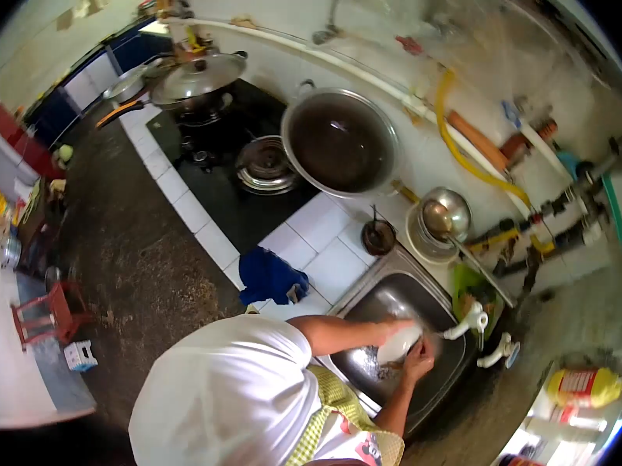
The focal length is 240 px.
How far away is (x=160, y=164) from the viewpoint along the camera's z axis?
0.73m

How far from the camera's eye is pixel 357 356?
0.71m

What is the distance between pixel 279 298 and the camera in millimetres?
614

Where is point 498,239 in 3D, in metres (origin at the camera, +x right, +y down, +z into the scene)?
(0.507, 0.013, 0.499)

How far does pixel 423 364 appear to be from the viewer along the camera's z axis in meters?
0.44

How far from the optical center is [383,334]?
0.49 meters

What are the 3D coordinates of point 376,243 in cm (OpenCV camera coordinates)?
(18.2, 2.7, 64.4)

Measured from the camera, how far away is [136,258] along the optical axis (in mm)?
1323

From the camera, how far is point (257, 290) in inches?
24.67

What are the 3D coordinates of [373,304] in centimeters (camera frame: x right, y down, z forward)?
(20.7, 23.4, 74.6)

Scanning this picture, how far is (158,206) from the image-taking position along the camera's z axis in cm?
157.2

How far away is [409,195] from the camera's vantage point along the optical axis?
71.1cm
